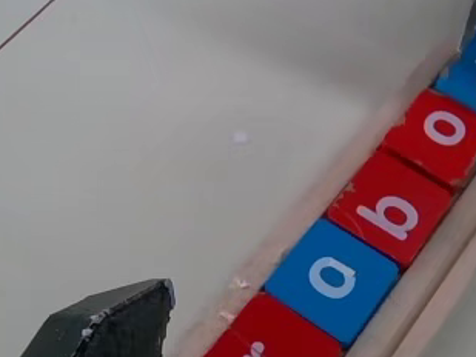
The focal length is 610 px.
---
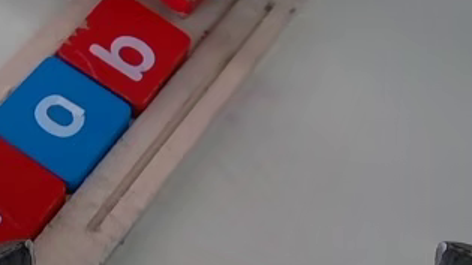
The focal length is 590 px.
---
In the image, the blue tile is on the left.
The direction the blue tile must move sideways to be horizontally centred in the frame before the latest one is left.
